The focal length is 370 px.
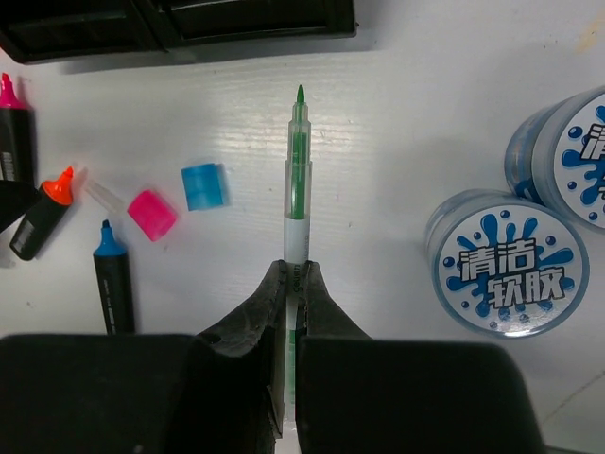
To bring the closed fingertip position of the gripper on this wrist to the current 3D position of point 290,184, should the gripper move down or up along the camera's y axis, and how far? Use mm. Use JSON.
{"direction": "up", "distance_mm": 33}

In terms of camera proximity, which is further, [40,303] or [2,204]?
[40,303]

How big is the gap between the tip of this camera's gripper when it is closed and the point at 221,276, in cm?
14.5

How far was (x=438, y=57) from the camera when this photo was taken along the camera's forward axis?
218 millimetres

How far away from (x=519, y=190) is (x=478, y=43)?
0.09 metres

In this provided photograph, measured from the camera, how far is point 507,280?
163mm

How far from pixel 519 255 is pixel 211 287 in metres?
0.21

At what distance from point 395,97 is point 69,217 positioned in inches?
10.83

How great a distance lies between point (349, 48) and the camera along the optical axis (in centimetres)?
23.0

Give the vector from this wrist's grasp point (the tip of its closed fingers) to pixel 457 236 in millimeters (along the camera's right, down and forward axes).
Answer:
(71, -13, 17)

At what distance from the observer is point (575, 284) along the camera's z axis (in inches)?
6.15

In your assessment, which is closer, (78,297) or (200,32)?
(200,32)

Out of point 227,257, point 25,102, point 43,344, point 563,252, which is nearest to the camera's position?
point 43,344

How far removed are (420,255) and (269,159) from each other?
119 mm

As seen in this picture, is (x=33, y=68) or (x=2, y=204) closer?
(x=2, y=204)

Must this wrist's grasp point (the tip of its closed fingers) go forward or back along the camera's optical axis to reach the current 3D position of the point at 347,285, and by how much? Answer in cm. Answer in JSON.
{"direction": "forward", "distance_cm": 10.6}

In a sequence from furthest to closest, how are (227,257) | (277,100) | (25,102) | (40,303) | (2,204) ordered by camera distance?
(40,303), (25,102), (227,257), (277,100), (2,204)

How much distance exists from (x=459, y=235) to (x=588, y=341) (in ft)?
0.44

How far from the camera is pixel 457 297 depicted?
0.555 ft

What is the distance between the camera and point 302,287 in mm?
118

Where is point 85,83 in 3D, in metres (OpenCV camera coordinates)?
(-0.174, -0.108, 0.283)

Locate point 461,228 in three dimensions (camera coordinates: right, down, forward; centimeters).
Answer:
(6.7, 0.2, 16.5)

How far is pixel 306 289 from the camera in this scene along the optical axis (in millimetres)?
109

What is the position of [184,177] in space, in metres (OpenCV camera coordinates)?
(-0.089, -0.033, 0.261)

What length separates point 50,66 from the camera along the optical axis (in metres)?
0.29

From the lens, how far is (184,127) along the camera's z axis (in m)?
0.27

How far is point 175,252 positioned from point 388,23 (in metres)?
0.22
